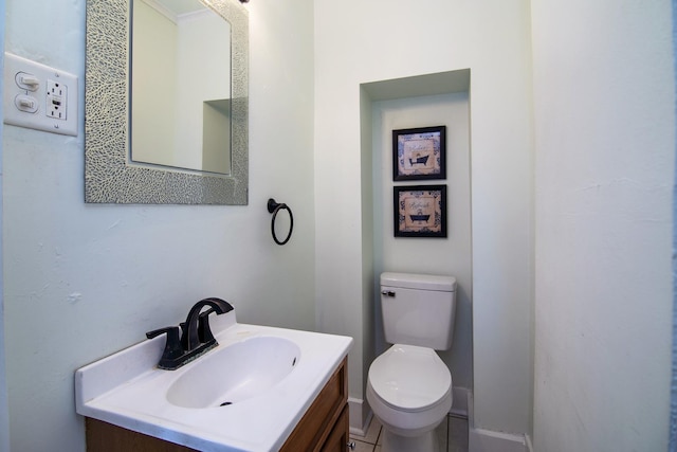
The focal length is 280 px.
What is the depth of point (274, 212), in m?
1.28
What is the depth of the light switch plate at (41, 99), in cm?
54.1
